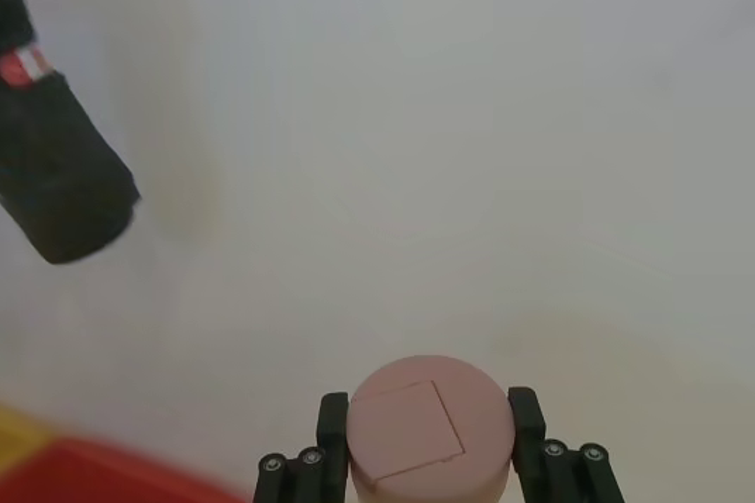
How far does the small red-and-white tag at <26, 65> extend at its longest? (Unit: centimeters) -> 1.6 cm
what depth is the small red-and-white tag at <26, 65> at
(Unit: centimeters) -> 19.7 cm
